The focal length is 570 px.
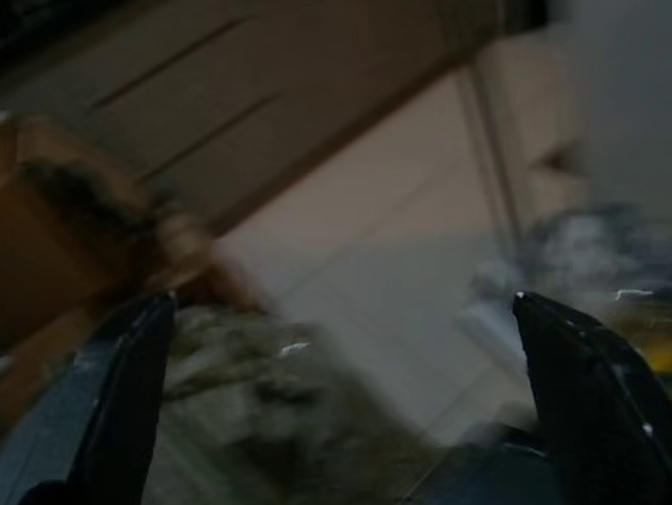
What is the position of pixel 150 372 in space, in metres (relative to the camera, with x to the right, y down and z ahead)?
(-0.032, 0.021, 0.096)

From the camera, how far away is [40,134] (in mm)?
997

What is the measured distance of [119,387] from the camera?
3.10 inches

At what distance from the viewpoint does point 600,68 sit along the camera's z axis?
36.46 inches

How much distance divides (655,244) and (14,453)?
3.231 feet

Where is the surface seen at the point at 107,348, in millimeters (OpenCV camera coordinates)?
(-35, 15, 84)

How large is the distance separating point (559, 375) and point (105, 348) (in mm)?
73

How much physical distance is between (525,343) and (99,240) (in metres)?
0.994

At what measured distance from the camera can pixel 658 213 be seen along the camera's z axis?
100.3 centimetres

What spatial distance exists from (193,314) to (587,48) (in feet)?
2.473

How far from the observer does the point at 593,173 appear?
105.1 centimetres

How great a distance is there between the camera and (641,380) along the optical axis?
0.264ft

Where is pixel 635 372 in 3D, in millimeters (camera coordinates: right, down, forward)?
(43, 17, 82)

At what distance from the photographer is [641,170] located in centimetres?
97.8

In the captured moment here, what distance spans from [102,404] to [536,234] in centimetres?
100.6

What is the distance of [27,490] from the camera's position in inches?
2.47

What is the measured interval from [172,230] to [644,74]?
91.8 centimetres

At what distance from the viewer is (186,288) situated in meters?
1.114
